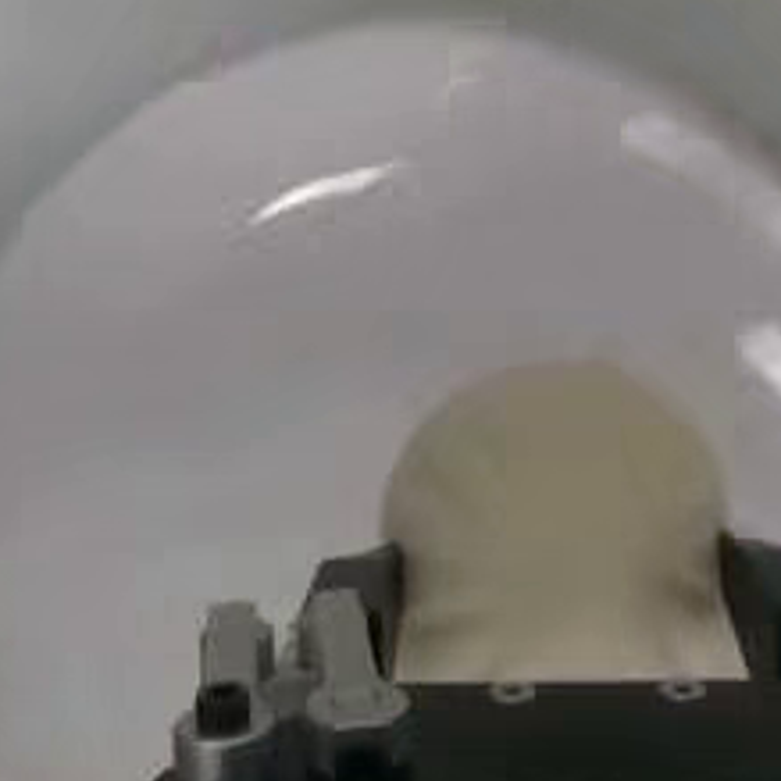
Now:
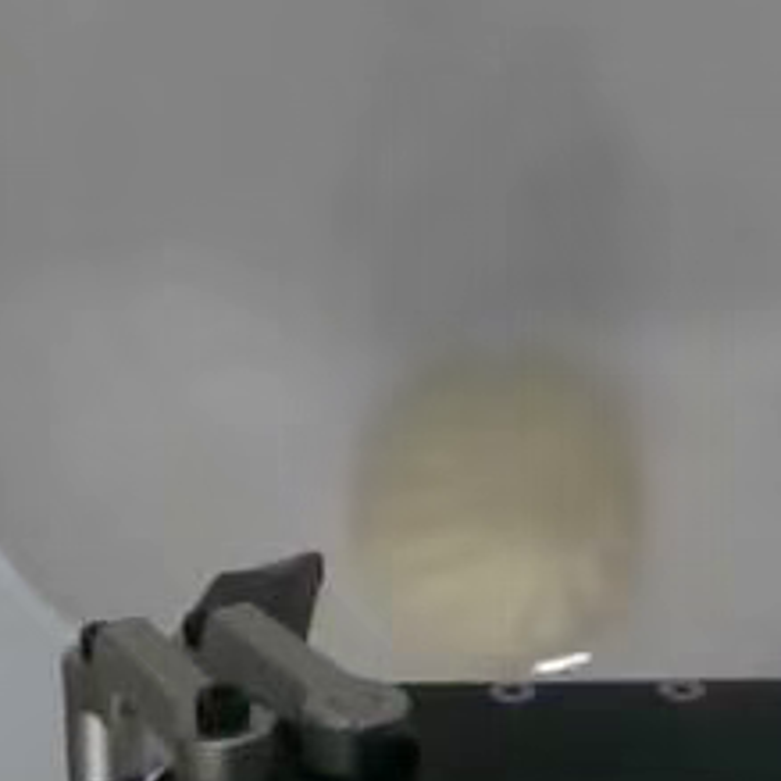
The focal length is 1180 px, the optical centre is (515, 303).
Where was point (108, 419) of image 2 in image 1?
[107, 772]
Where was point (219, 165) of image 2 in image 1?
[197, 548]
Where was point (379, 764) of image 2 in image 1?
on the gripper
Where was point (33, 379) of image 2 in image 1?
[43, 744]
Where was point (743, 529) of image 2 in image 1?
out of view
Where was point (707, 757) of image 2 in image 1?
on the gripper
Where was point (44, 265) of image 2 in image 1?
[53, 646]
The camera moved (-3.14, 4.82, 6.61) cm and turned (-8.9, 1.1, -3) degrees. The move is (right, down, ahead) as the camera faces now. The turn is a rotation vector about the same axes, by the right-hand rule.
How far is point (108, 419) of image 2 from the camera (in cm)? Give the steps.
Match in image 1: (107, 772)
Lens distortion: small
Without the rotation = (107, 772) rotated by (8.9, -1.1, 3) degrees = (82, 552)
Shift in y = 552 − 419 = 133 px
Pixels from centre = 552 − 303 = 249 px
Depth = (focal length × move down − pixels from centre × move ahead) ÷ shift = (1180 × 4.82 − 249 × 6.61) ÷ 133 = (5687.6 − 1645.89) ÷ 133 = 4041.71 ÷ 133 = 30.4 cm
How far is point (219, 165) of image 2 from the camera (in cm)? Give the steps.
Match in image 1: (197, 548)
Lens distortion: small
Without the rotation = (197, 548) rotated by (8.9, -1.1, 3) degrees = (171, 345)
Shift in y = 345 − 165 = 180 px
Pixels from centre = 345 − 303 = 42 px
Depth = (focal length × move down − pixels from centre × move ahead) ÷ shift = (1180 × 4.82 − 42 × 6.61) ÷ 180 = (5687.6 − 277.62) ÷ 180 = 5409.98 ÷ 180 = 30.1 cm
